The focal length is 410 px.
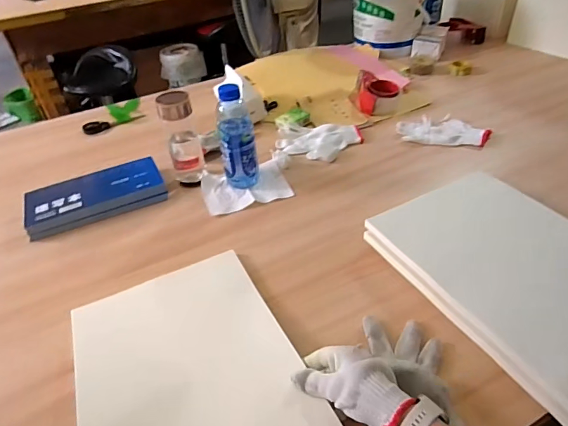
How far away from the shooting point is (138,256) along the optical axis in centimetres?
73.3

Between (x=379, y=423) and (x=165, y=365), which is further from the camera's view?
(x=165, y=365)

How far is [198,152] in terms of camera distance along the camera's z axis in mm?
843

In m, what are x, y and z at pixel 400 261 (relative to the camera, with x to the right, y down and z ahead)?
(0.176, 0.073, 0.625)

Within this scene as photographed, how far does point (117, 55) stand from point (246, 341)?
1888 mm

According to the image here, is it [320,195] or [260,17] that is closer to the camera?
[320,195]

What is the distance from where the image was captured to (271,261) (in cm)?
67.9

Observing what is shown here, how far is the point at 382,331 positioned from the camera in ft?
1.828

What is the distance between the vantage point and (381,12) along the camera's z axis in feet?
4.208

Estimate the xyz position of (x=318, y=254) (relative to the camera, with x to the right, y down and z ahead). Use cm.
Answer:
(5.7, 6.8, 68.5)

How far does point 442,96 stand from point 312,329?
80.8cm

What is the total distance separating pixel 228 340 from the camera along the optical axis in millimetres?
563

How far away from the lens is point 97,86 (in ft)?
6.554

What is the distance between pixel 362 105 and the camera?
1.062 metres

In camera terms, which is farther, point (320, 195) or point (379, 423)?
point (320, 195)

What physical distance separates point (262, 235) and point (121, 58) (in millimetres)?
1690

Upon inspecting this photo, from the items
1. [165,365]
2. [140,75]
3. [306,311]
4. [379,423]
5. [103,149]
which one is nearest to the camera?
[379,423]

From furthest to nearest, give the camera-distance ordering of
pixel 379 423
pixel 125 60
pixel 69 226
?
pixel 125 60 > pixel 69 226 > pixel 379 423

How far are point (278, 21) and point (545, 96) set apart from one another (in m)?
0.866

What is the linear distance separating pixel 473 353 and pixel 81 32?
2518 millimetres

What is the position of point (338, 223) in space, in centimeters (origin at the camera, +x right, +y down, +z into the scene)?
(9.7, 1.9, 73.4)

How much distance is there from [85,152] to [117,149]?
74mm

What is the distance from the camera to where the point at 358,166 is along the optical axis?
865 mm
